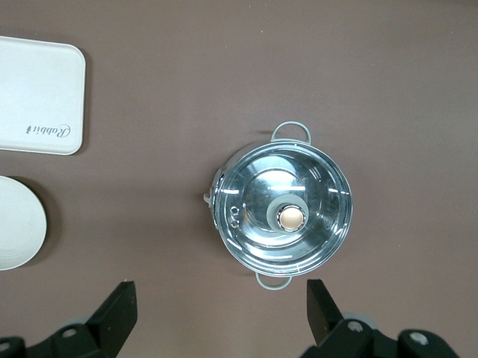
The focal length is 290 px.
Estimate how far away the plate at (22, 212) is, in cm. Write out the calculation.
Real span ≈ 16.8 cm
Opposite edges: (23, 184), (23, 263)
Apparent span = 263 - 184 = 79 px
Depth = focal length × real span / apparent span = 290 × 16.8 / 79 = 61.7 cm
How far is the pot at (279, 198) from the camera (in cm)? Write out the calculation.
Real span ≈ 24.1 cm
Opposite edges: (225, 244), (339, 168)
Apparent span = √((339 - 225)² + (244 - 168)²) = 137 px
Depth = focal length × real span / apparent span = 290 × 24.1 / 137 = 51.0 cm
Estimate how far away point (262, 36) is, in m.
0.599
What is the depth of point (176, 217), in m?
0.627
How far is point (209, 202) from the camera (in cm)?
53.6
